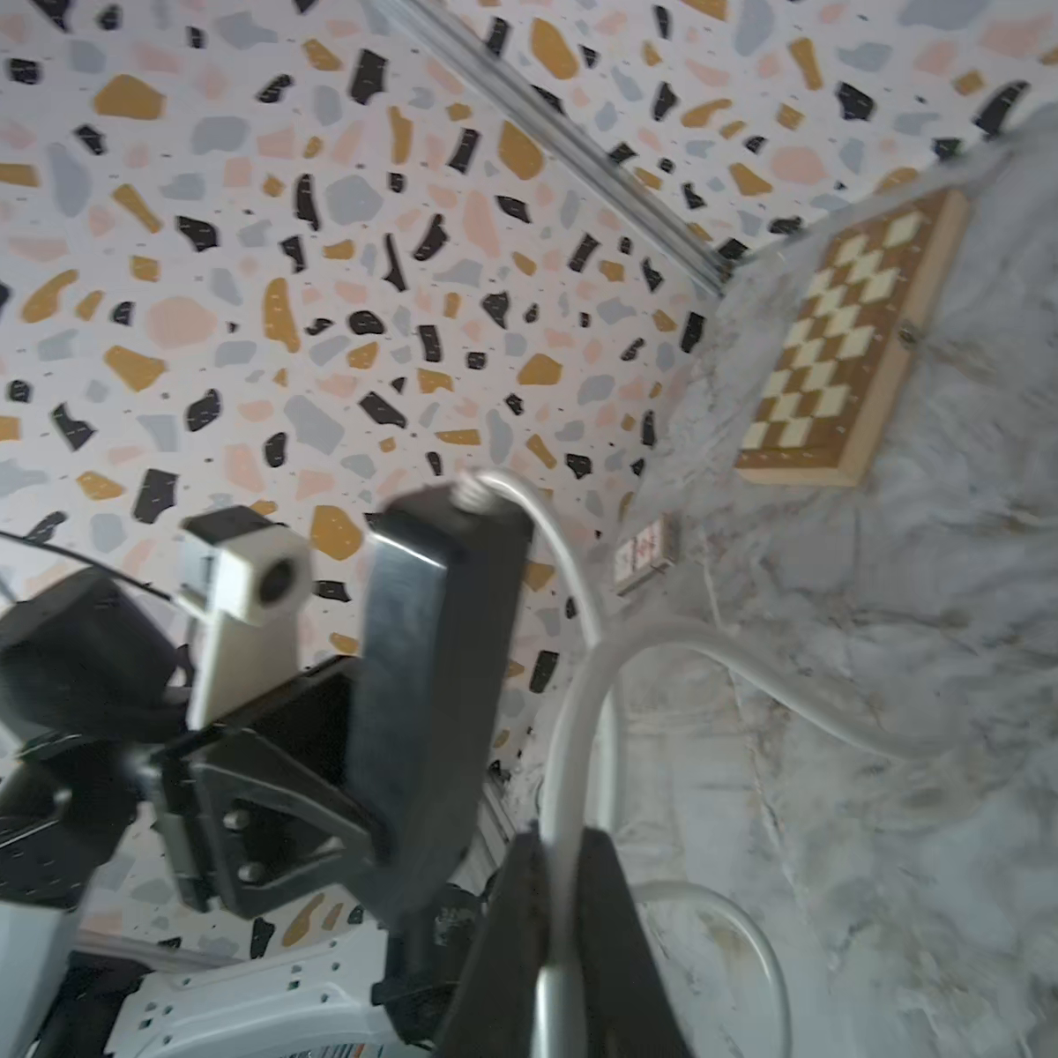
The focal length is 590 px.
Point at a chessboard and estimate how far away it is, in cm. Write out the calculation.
Location: (834, 383)
Opposite edges: (793, 483), (908, 202)
Span in pixels = √((908 − 793)² + (483 − 202)²) = 304 px
Real span ≈ 24.3 cm
Distance from the camera = focal length × real span ÷ span in pixels = 590 × 24.3 ÷ 304 = 47.2 cm
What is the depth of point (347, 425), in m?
0.71
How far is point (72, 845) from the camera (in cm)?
29.3
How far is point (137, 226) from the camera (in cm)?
61.7
